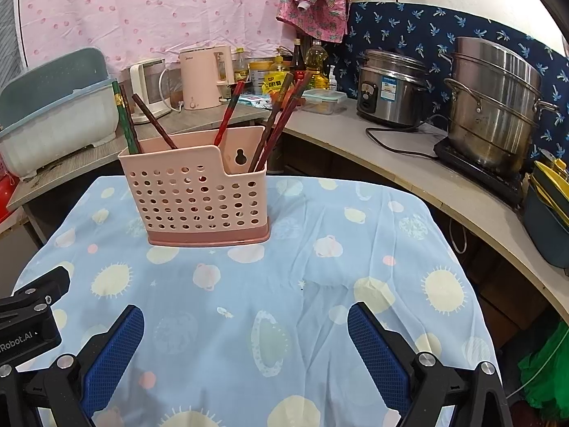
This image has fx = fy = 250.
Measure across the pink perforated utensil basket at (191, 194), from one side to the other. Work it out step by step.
True span ≈ 16.0 cm
Edge pixels: (190, 132), (199, 246)
Apparent span = sqrt((199 - 190)^2 + (246 - 132)^2) = 114 px
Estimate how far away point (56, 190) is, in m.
0.561
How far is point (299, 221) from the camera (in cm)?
37.4
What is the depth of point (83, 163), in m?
0.523
